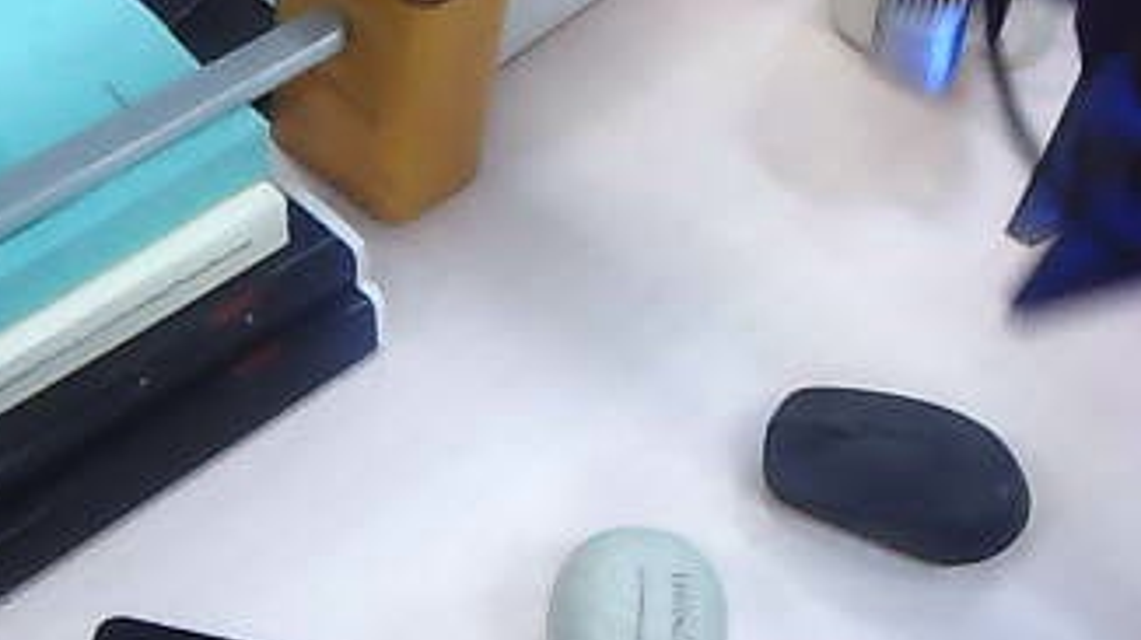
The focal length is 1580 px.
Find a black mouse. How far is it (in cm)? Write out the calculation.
Position in the image: (887, 466)
Endpoints: (773, 420), (1024, 520)
Span in the image = sqrt((1024 - 773)**2 + (520 - 420)**2) = 270 px
True span ~ 9.6 cm
Depth = focal length * true span / span in the image = 1580 * 9.6 / 270 = 56.2 cm
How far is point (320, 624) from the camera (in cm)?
56.7
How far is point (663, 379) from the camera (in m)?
0.64
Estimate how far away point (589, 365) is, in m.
0.65
